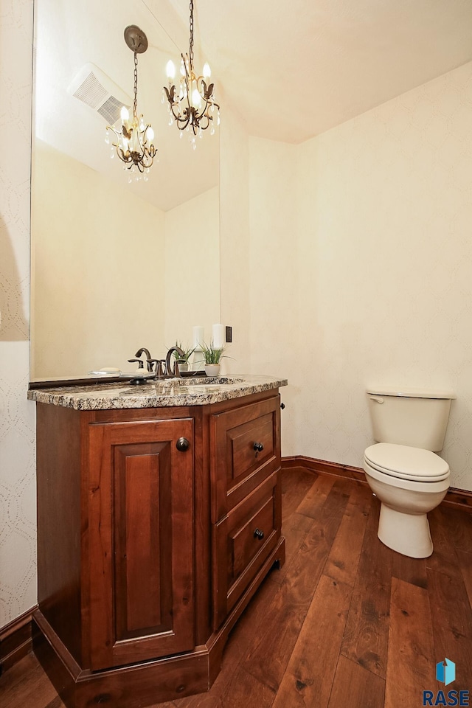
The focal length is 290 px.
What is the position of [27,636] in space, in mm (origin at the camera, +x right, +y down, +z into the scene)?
(-711, 963, 974)

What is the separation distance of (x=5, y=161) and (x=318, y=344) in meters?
2.10

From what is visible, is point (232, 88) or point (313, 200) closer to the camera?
point (232, 88)

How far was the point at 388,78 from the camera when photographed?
186 centimetres

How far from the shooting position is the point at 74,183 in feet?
3.76

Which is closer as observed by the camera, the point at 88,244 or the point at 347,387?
the point at 88,244

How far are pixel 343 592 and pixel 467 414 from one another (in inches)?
52.4

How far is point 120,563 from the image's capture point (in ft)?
2.61

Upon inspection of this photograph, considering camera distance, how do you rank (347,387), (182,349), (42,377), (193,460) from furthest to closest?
1. (347,387)
2. (182,349)
3. (42,377)
4. (193,460)

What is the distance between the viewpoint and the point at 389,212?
206 centimetres

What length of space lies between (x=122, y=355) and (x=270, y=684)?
126 centimetres

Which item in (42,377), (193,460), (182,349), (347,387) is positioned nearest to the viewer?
(193,460)

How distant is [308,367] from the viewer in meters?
2.39

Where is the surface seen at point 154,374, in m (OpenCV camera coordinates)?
(-0.38, 0.10, 1.34)

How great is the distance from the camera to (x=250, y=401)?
3.64 feet

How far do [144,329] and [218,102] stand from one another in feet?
5.37

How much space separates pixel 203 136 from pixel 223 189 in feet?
1.03

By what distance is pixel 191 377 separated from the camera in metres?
1.62

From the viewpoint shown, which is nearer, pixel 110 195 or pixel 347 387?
pixel 110 195

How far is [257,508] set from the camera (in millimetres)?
1159

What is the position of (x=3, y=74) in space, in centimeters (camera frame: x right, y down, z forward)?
(-76, -91, 93)

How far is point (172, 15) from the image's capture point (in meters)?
1.45

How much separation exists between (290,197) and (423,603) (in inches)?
105
